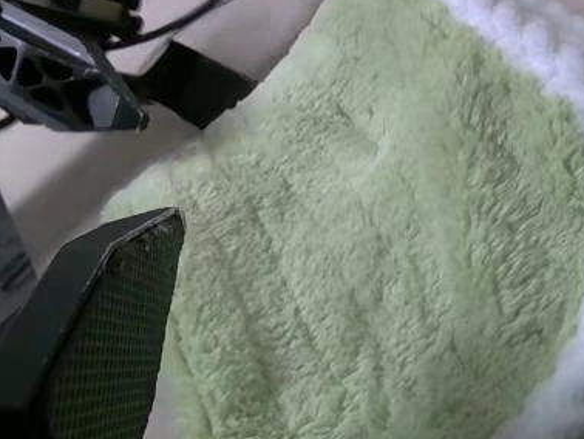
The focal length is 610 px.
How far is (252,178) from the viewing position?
178 mm

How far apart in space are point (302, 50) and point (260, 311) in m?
0.091

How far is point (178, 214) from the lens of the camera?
0.104 m

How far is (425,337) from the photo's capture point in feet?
0.386

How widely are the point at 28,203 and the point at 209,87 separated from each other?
0.139 metres

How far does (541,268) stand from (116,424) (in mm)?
76

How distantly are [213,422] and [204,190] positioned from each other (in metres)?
0.073

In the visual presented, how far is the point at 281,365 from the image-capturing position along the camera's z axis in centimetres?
13.4

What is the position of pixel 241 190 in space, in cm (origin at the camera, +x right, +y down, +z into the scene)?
(-1.4, -0.8, 17.7)

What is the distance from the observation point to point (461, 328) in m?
0.114

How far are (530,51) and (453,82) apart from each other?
1.8cm

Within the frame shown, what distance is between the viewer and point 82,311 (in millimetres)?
67

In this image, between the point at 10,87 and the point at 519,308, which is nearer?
the point at 519,308

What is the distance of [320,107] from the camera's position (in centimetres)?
17.3

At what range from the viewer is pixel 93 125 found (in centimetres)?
18.7

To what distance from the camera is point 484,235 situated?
117 millimetres

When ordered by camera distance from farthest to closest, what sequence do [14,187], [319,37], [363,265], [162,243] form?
[14,187] → [319,37] → [363,265] → [162,243]

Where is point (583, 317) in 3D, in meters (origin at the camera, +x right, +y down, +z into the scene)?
(0.049, 0.017, 0.101)

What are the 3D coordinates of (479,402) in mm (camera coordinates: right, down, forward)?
(33, 32, 107)

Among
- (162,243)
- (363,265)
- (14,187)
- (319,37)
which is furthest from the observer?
(14,187)

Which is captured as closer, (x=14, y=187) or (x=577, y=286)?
(x=577, y=286)

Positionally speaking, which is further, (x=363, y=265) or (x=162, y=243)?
(x=363, y=265)

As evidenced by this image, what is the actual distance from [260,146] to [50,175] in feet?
0.591
